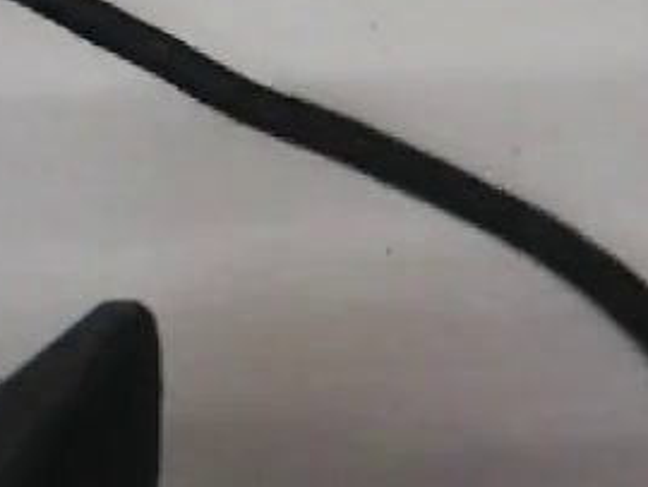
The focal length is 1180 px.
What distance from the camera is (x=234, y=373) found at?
0.215 m

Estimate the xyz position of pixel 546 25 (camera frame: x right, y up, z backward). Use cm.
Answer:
(4.1, 4.0, -21.3)

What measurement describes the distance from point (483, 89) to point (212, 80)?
49 millimetres

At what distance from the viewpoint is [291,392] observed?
216mm

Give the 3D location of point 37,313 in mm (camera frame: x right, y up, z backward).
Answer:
(-50, -12, -213)

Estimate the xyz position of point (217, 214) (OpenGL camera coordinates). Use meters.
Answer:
(-0.019, 0.005, -0.213)

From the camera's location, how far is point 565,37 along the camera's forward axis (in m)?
0.213

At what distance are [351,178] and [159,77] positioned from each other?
1.53 inches

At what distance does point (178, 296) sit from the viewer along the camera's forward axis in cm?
21.4

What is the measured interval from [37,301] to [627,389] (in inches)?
4.22

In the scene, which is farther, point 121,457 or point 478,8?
point 478,8

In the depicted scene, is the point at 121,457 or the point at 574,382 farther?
the point at 574,382

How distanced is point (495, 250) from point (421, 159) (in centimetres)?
2.2

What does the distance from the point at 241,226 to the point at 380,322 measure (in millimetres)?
31

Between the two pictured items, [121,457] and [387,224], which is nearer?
[121,457]

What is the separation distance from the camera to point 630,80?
214mm

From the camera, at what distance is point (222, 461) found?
0.217 meters

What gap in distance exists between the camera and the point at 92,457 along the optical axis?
101 mm

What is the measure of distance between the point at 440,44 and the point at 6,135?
0.079 m

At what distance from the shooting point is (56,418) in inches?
3.66

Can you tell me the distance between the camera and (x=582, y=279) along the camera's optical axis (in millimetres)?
215
